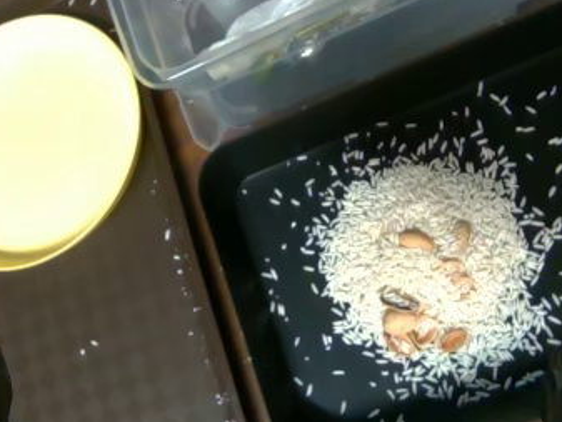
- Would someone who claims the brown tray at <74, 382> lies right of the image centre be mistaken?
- yes
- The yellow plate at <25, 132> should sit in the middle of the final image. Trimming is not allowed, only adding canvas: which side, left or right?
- left
